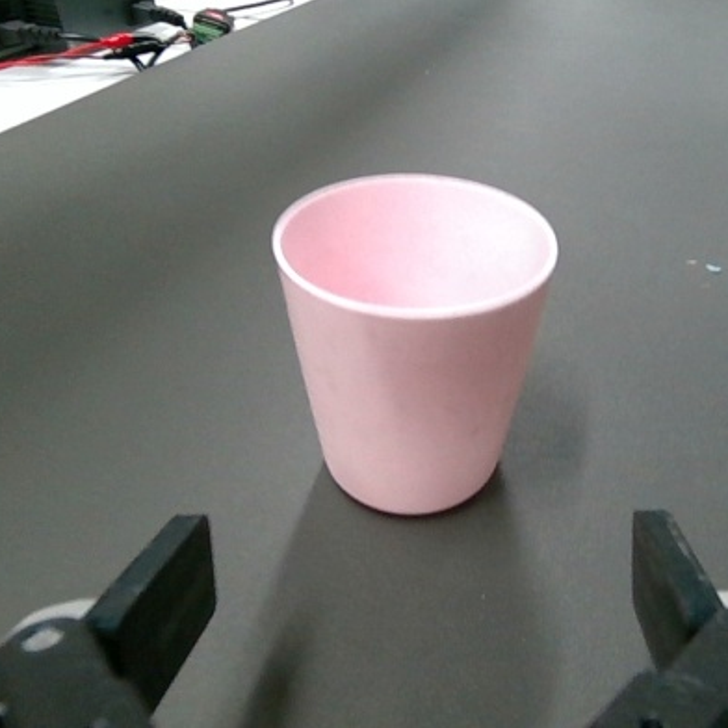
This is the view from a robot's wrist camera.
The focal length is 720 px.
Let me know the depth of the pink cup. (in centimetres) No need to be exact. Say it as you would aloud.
twenty-three centimetres

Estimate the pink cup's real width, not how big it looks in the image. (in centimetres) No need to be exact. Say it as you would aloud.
seven centimetres

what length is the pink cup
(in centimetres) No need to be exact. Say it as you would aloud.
ten centimetres

